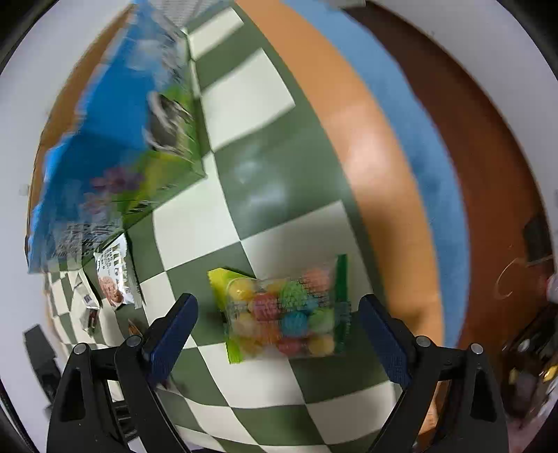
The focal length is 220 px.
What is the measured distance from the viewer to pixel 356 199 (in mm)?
124

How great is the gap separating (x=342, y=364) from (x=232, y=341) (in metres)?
0.08

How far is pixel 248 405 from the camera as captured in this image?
0.507 ft

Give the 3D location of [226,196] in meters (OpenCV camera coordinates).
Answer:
(-0.036, -0.028, 0.149)

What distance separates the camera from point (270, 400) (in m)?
0.15

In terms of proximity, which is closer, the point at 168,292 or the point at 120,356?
the point at 120,356

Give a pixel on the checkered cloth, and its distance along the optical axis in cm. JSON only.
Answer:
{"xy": [265, 195], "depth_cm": 14.0}

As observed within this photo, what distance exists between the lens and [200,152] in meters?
0.15

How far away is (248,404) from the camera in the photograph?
0.507 feet

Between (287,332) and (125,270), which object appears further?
(125,270)

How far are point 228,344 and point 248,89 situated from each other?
0.19m

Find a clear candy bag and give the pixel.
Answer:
[284,314]

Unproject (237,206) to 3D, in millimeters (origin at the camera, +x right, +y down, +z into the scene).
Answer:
(-28, -20, 146)

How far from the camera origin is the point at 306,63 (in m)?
0.13

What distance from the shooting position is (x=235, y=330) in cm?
12.9

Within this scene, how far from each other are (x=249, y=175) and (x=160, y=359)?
122 millimetres

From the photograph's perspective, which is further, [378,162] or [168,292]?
[168,292]

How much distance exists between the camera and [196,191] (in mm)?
156

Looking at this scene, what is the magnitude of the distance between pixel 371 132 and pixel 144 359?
0.572ft
